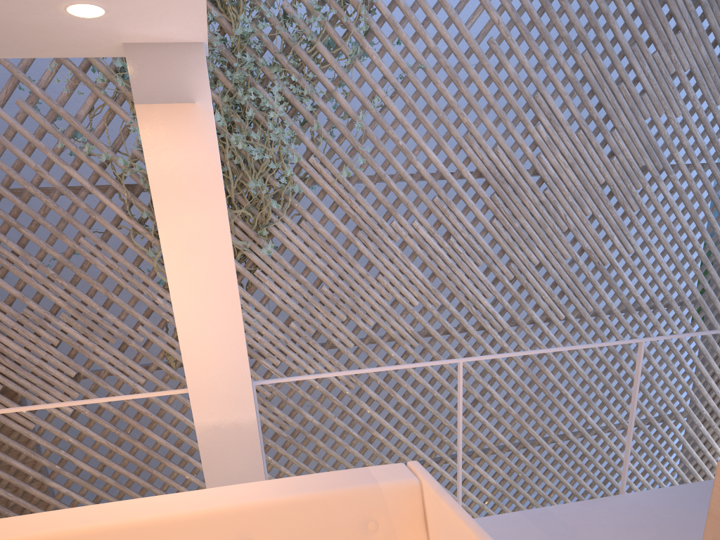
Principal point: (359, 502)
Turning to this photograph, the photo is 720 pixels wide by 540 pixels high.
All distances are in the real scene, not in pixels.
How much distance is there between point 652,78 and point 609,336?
4.37 feet

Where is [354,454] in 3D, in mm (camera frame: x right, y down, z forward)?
(-30, -274, 3298)

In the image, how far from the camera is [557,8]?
12.6 feet

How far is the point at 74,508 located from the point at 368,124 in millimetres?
3755

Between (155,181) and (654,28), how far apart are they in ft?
10.4

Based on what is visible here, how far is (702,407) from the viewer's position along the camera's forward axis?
404cm

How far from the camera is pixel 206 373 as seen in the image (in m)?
1.35

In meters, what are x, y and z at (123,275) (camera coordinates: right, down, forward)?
(-1.06, -1.02, 2.59)

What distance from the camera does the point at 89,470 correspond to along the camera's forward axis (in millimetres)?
2848

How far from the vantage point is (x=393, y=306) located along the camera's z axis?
3.11m

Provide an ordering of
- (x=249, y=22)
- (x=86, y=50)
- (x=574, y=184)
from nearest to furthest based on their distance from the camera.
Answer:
1. (x=86, y=50)
2. (x=249, y=22)
3. (x=574, y=184)

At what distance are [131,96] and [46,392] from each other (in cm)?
130

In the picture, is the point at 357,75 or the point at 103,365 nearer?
the point at 103,365

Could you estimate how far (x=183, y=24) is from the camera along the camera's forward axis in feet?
3.36

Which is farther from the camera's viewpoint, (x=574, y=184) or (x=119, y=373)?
(x=574, y=184)

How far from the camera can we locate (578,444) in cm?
380

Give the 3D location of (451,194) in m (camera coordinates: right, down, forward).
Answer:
(0.65, -2.20, 4.13)

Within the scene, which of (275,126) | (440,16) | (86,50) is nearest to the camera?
(86,50)

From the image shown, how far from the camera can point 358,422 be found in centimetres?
323

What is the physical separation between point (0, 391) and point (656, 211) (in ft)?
12.1

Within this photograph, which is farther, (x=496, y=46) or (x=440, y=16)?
(x=440, y=16)

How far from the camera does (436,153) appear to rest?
2899mm

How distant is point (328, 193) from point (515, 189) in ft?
3.36
